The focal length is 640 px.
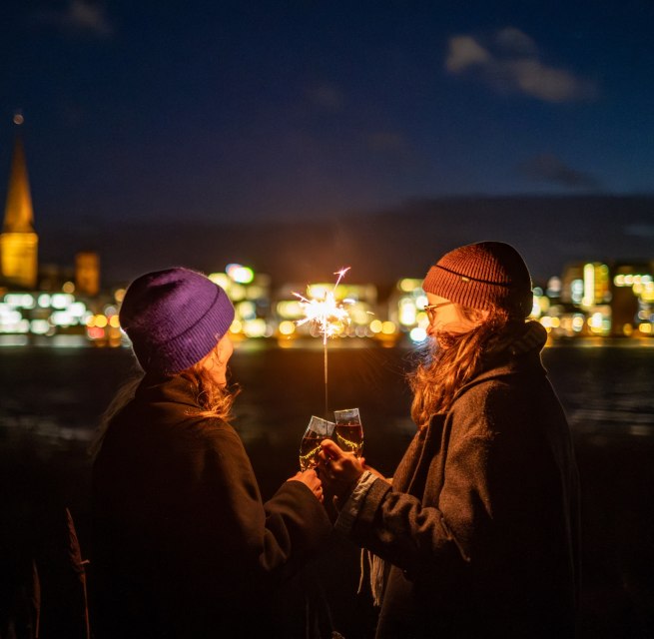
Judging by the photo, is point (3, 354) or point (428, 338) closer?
point (428, 338)

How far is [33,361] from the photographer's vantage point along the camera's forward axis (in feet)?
141

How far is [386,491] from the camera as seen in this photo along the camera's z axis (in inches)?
86.5

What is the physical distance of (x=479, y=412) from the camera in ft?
6.82

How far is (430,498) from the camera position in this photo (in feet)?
7.19

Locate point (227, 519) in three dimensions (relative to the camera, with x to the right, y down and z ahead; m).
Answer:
(-0.32, 0.63, 2.01)

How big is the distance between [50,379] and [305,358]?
21.2 meters

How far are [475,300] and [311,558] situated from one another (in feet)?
3.71

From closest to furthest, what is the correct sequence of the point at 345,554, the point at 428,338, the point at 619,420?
the point at 428,338
the point at 345,554
the point at 619,420

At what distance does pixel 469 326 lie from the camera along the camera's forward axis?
7.78 feet

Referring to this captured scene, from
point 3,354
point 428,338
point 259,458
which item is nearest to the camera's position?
point 428,338

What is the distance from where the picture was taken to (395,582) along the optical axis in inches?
89.1

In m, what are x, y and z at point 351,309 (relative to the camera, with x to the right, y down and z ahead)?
(0.14, -0.06, 3.55)

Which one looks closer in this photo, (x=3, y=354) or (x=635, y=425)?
(x=635, y=425)

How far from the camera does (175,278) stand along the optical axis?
2275 millimetres

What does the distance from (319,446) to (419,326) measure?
67cm

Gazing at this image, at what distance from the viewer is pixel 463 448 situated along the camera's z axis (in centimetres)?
205

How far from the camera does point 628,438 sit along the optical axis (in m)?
12.0

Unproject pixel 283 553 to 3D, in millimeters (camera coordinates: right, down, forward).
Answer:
(-151, 804, 2182)

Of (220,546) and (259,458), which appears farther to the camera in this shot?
(259,458)

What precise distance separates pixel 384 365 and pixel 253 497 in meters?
36.7

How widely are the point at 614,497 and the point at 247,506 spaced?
21.8 feet

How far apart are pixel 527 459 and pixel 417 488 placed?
0.43m
